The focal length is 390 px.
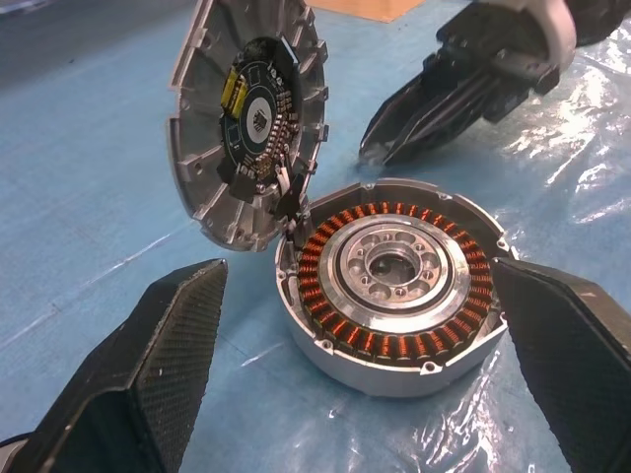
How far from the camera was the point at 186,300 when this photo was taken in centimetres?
7.8

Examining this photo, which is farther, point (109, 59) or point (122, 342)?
point (109, 59)

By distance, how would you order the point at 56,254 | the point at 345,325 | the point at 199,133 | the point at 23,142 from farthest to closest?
the point at 23,142 > the point at 56,254 > the point at 345,325 > the point at 199,133

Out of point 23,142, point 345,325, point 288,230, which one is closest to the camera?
point 345,325

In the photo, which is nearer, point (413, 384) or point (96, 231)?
point (413, 384)

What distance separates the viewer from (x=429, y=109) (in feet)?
0.732

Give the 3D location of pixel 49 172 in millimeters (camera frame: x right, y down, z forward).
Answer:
(-165, -41, 240)

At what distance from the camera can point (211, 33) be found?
10.3 centimetres

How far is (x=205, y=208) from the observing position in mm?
119

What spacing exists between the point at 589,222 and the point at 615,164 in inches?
2.24

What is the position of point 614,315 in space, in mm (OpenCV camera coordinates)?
(51, 13, 66)

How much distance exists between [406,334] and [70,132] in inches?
10.45

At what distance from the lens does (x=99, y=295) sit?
0.177 m

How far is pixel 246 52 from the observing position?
0.124 meters

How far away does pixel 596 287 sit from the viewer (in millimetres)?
73

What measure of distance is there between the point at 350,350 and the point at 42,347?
0.129m

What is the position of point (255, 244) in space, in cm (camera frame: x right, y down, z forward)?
(-2.2, 0.2, 14.4)

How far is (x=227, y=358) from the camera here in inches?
6.00

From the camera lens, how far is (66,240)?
20.1 cm

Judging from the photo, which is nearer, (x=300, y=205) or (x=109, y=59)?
(x=300, y=205)

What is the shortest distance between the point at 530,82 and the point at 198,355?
0.675ft

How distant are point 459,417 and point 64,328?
16.3cm

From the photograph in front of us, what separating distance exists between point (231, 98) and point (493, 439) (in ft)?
0.465
